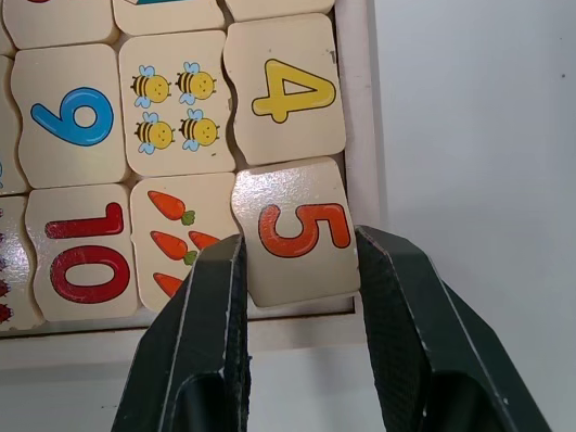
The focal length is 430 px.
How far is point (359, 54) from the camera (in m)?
0.11
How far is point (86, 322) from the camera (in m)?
0.12
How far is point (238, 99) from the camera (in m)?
0.11
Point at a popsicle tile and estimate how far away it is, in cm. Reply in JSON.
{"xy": [66, 92], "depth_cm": 10.7}
